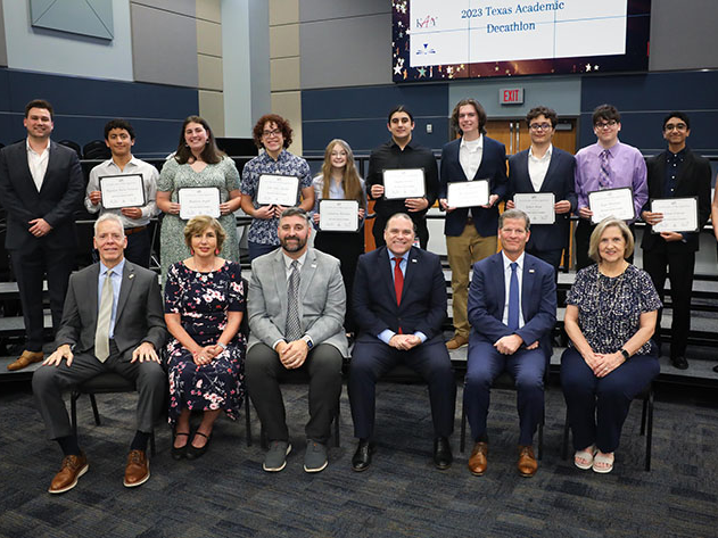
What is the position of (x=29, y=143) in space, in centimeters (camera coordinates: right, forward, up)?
(-193, 365, 73)

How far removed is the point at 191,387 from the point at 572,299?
6.22 feet

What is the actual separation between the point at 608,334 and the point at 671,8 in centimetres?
535

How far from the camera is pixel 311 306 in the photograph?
3.16m

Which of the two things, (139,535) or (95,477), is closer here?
(139,535)

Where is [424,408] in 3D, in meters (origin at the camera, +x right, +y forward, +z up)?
(0.39, 3.60, -0.83)

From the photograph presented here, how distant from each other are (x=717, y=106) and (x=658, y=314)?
4606 mm

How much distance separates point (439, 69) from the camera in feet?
25.1

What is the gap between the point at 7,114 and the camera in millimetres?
6774

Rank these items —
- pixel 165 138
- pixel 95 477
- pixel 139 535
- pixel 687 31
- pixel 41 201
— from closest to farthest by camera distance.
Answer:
pixel 139 535 → pixel 95 477 → pixel 41 201 → pixel 687 31 → pixel 165 138

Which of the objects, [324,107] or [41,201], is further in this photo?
[324,107]

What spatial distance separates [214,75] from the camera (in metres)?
9.17

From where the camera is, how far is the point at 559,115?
7.33 m

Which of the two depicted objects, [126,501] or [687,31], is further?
[687,31]

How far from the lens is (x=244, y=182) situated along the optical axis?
3.87 meters

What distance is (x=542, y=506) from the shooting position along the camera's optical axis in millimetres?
2483

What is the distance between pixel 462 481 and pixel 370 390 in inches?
23.7

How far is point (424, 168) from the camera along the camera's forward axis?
12.3ft

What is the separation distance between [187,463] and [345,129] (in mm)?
6283

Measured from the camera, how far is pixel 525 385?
278 centimetres

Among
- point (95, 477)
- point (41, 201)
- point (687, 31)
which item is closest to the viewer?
point (95, 477)

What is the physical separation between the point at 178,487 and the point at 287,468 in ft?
1.62

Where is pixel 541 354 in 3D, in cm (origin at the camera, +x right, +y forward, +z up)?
(89, 293, -42)
